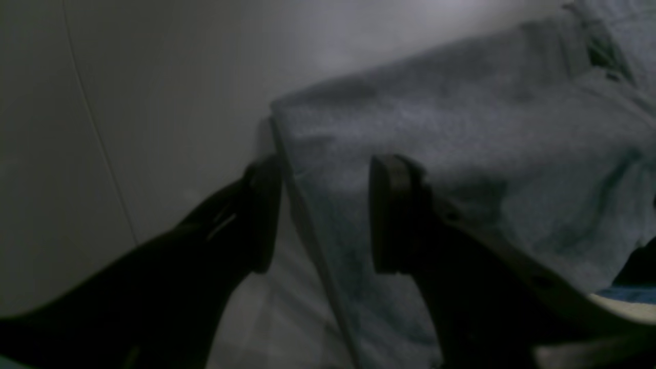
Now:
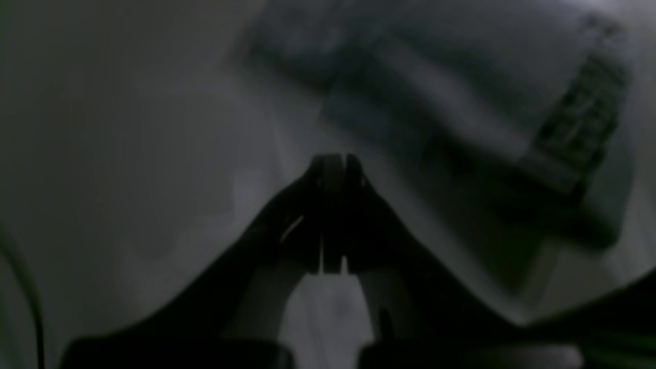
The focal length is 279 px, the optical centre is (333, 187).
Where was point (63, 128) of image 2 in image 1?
out of view
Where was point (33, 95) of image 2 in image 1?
out of view
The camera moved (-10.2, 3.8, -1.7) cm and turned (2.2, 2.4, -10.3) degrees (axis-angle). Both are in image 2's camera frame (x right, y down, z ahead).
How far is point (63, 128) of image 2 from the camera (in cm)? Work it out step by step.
Match in image 1: out of view, so can't triangulate
Estimated depth ≈ 18.0 cm
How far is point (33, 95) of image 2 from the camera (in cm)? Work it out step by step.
Match in image 1: out of view, so can't triangulate
Estimated depth ≈ 17.9 cm
